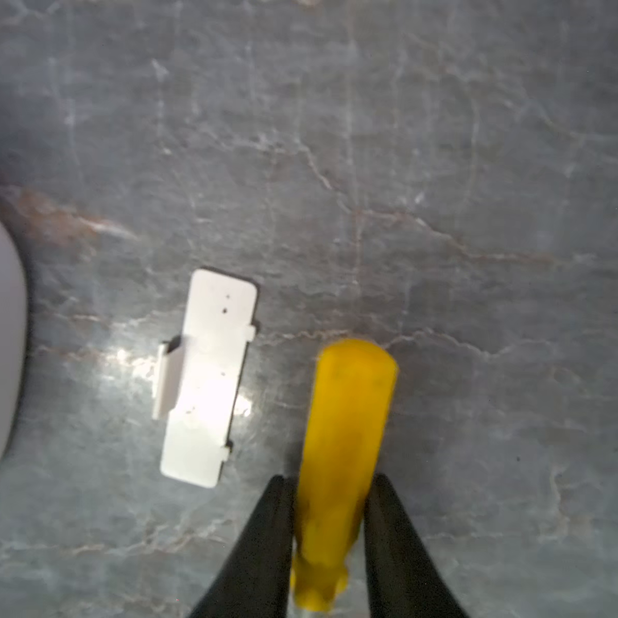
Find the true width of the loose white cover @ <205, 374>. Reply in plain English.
2.1 centimetres or so.
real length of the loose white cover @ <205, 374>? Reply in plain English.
5.9 centimetres, roughly.
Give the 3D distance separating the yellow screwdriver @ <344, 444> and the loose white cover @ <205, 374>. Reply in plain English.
Roughly 4.1 centimetres in a straight line.
